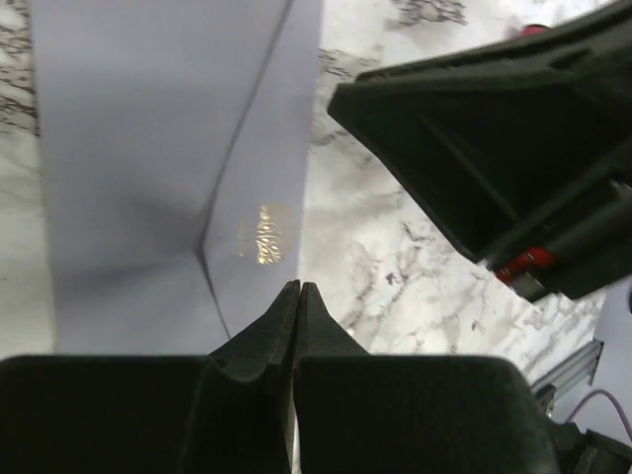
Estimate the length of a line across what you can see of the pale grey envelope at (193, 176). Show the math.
Actual size ≈ 10.8 cm
Edges: (44, 176), (303, 176)
Size in pixels = 303 - 44 = 259 px
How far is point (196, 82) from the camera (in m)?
0.152
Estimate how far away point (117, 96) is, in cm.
13.6
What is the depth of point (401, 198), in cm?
25.0
